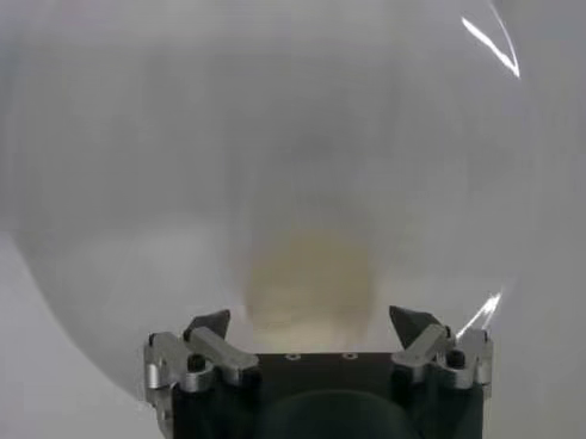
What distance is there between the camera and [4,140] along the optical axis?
0.207 m

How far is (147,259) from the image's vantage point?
8.71 inches

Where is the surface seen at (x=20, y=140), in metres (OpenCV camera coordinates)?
(-0.140, -0.041, 0.201)

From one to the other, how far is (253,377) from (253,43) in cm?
18.1

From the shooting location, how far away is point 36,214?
0.202m

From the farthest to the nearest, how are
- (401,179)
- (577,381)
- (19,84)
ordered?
1. (577,381)
2. (401,179)
3. (19,84)

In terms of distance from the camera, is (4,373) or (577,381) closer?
(4,373)

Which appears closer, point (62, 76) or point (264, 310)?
point (62, 76)

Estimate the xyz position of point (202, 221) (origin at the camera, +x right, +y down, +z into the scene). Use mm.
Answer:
(-52, 1, 228)

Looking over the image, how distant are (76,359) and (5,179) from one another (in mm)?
105

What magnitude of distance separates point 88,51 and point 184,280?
13.2 cm

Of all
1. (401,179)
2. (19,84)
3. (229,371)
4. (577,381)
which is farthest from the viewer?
(577,381)

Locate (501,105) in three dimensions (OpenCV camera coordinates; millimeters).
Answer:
(140, -76, 262)

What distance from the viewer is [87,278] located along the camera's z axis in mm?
212

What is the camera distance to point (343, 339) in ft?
0.824

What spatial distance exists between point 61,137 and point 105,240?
0.058m

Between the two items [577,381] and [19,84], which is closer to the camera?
[19,84]

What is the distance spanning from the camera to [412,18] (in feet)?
0.815

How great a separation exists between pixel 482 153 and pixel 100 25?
24.4cm

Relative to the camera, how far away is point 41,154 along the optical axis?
0.658 ft

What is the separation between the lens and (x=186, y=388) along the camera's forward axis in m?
0.141

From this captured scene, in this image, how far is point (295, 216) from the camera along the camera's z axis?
242 millimetres

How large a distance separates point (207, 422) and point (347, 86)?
0.656 ft
